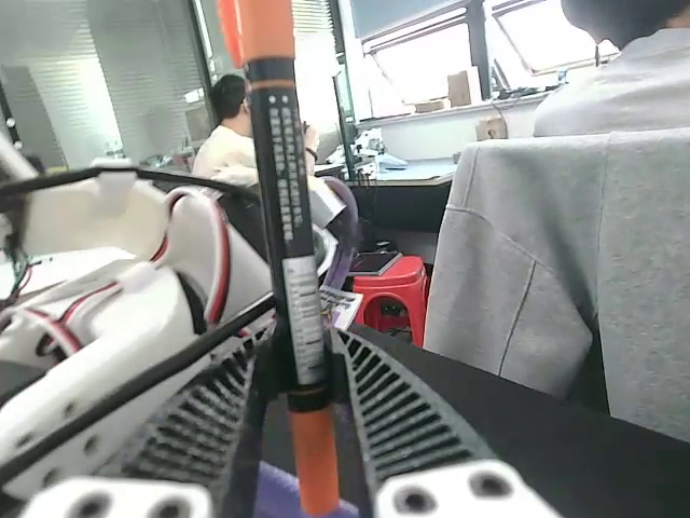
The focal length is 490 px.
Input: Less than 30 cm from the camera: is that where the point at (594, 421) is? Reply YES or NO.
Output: NO
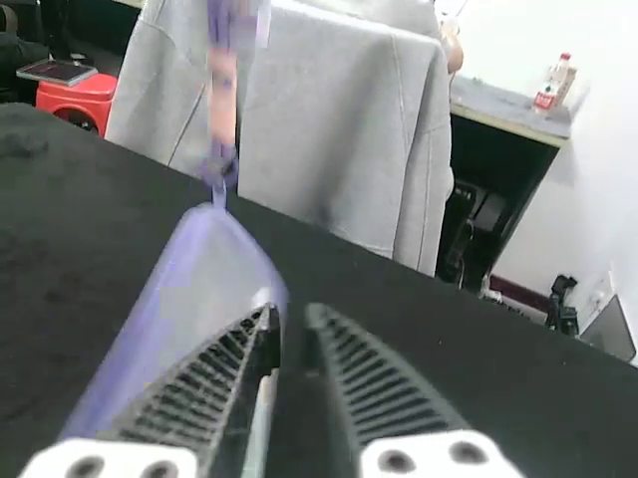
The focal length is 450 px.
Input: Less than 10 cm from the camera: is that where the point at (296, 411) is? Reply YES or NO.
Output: NO
